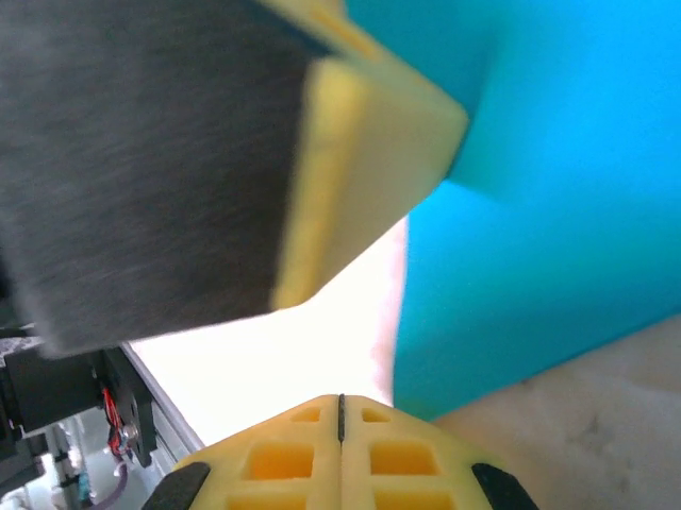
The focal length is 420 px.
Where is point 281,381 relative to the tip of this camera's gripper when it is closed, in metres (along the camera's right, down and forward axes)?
(-0.020, 0.005, 0.045)

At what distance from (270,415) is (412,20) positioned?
130 millimetres

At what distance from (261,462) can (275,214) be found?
4.6 centimetres

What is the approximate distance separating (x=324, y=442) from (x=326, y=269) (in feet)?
0.103

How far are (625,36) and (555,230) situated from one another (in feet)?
0.087

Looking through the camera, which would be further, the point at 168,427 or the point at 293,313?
the point at 168,427

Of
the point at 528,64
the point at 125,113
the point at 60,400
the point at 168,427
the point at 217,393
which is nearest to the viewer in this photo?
the point at 125,113

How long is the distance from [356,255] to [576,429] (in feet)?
0.153

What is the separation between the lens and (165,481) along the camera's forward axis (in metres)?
0.059

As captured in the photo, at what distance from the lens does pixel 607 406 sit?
0.209ft

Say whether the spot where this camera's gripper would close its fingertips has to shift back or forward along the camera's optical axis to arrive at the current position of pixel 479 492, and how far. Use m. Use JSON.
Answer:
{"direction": "back", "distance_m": 0.037}

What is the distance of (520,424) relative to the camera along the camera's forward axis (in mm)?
76

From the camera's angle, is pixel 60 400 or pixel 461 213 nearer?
pixel 461 213

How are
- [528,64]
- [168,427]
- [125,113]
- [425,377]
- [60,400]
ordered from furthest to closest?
[60,400] → [168,427] → [425,377] → [528,64] → [125,113]

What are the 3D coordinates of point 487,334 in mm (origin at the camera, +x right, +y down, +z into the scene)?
(27, 14, 76)

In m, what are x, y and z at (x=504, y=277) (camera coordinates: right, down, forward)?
(0.028, 0.003, 0.072)

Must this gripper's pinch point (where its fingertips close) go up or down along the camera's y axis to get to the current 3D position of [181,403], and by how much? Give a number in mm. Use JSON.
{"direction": "down", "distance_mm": 44}

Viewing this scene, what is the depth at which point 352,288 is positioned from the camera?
0.335 ft

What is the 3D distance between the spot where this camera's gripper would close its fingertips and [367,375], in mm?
14

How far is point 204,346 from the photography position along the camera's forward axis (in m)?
0.184

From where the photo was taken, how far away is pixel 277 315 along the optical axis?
0.132 m

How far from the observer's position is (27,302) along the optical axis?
4.9 centimetres

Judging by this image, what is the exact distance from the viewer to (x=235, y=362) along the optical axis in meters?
0.163

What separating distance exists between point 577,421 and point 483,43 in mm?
63

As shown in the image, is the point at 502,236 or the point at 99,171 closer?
the point at 99,171

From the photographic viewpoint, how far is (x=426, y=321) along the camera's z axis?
8.7 cm

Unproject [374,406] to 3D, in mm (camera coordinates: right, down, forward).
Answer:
(7, 29, 83)
